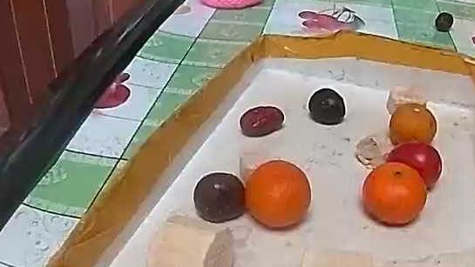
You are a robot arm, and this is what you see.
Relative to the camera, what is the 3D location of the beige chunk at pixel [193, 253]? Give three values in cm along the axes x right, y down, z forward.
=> (-1.8, 3.5, 22.9)
